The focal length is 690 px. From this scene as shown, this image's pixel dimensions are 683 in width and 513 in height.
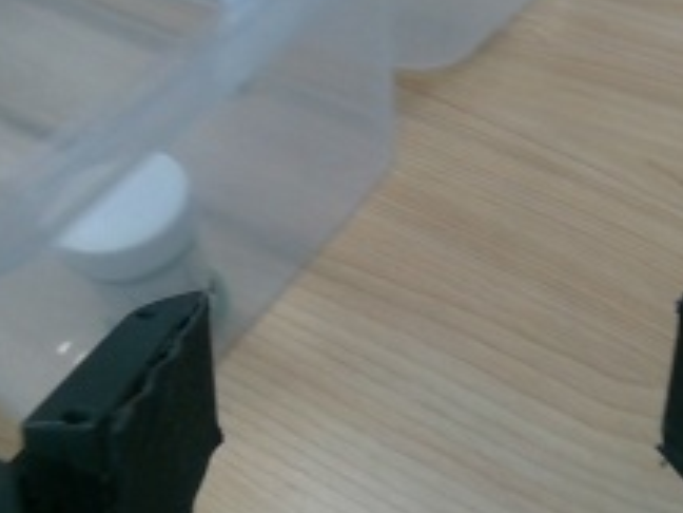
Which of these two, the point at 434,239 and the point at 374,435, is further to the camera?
the point at 434,239

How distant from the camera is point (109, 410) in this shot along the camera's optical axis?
70mm

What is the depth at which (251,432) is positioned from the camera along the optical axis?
204 mm

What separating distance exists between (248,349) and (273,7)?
105 millimetres

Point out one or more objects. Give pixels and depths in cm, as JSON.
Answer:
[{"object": "jar", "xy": [128, 220], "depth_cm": 17.6}, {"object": "box wall", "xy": [320, 87], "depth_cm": 21.2}]

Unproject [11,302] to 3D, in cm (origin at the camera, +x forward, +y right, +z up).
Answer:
(16.5, -7.7, -1.1)

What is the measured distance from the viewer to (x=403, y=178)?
267 millimetres

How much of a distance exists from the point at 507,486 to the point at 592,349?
54mm

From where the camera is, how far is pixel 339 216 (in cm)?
25.3

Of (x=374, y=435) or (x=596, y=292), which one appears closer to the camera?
(x=374, y=435)

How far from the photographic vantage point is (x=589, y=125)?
0.912ft

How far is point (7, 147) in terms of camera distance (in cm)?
29.8

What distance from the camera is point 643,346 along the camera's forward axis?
21.0 cm

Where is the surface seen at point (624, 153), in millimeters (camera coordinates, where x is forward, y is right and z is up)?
(265, 111, 40)

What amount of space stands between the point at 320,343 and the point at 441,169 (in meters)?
0.09

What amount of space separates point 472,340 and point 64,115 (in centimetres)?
20.6

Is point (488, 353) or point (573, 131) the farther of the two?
point (573, 131)

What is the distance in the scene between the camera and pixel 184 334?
0.09 m
